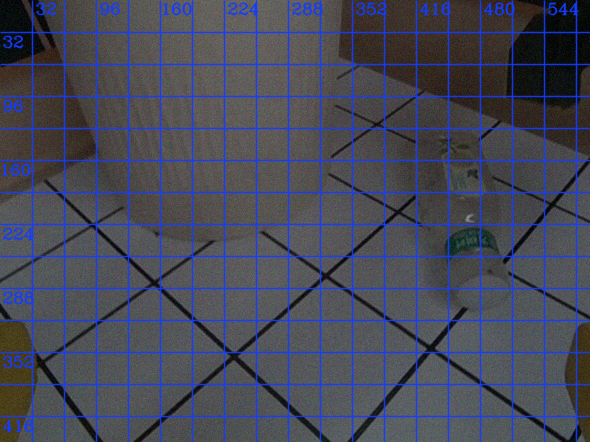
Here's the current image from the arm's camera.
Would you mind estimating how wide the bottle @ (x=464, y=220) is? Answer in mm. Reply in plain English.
Just about 65mm.

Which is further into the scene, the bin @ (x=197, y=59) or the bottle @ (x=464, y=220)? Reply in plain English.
The bottle is the more distant one.

